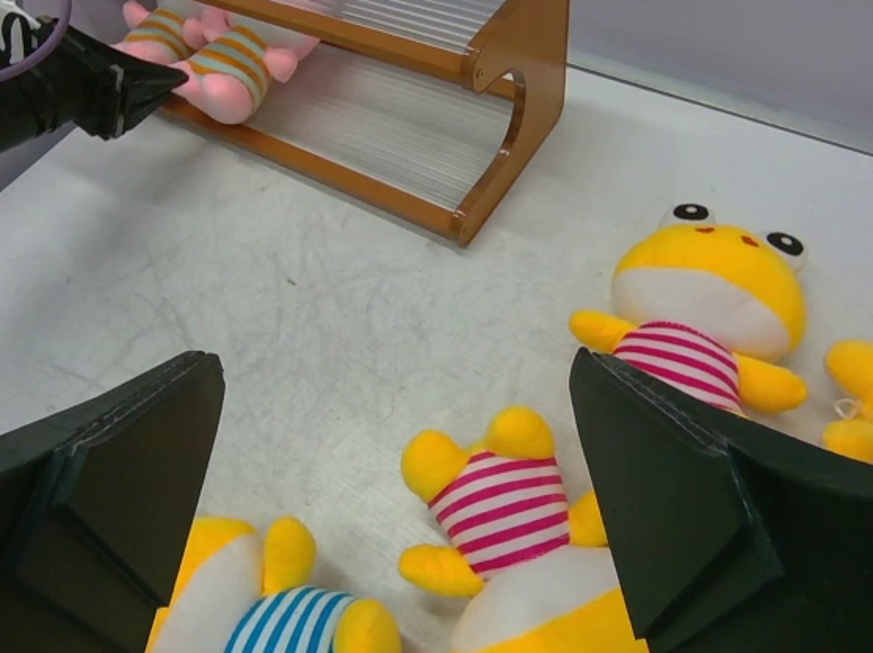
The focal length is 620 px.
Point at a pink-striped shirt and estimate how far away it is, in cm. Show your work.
Location: (502, 514)
Opposite edges: (446, 531), (561, 482)
Apparent span = sqrt((561 - 446)^2 + (531 - 482)^2) = 125 px
Physical span: about 7.4 cm
Distance from the camera = focal length * physical span / apparent span = 620 * 7.4 / 125 = 36.7 cm
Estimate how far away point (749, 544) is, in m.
0.076
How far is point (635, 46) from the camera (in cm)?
61.1
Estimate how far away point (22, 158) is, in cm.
70.8
